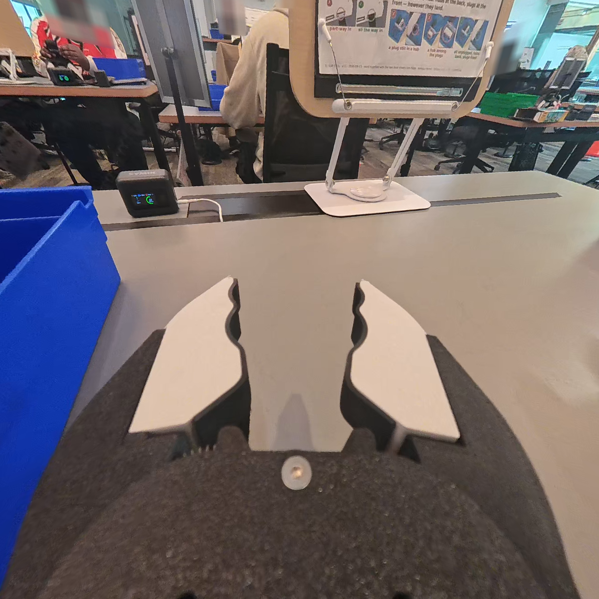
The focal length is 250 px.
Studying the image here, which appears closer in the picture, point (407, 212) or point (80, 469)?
point (80, 469)

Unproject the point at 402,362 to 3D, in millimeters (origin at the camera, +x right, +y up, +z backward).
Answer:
(32, -20, -79)

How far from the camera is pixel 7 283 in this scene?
134 mm

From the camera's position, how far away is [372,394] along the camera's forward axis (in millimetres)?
69

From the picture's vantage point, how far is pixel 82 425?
6.0 centimetres

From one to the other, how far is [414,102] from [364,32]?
116 mm

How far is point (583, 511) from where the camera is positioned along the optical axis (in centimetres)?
15.4

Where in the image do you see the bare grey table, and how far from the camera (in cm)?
[324, 252], 36.0 cm

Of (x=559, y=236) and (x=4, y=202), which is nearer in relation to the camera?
(x=4, y=202)

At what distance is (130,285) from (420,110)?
1.611ft

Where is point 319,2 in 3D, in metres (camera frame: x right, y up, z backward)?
(0.025, 0.360, -0.305)

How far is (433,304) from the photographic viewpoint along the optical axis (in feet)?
0.95

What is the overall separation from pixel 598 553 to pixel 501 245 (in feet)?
1.22

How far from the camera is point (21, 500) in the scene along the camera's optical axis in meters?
0.13

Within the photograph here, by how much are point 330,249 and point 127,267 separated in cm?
26.8

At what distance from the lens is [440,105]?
1.297ft

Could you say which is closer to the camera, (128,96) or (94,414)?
(94,414)

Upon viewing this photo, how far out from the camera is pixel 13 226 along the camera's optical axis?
23.7 cm

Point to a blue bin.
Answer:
(42, 291)

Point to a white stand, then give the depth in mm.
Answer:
(366,197), 497 mm
